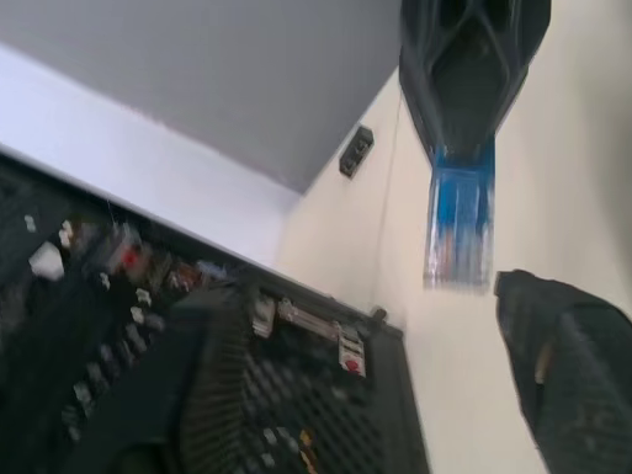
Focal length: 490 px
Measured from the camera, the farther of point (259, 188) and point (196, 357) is point (259, 188).
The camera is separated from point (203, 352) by 7.0 cm.
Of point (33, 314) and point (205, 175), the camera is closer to point (33, 314).
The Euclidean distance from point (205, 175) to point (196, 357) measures 81.1 cm.
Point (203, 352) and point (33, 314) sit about 15.1 cm from each other.
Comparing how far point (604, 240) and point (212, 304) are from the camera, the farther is point (604, 240).
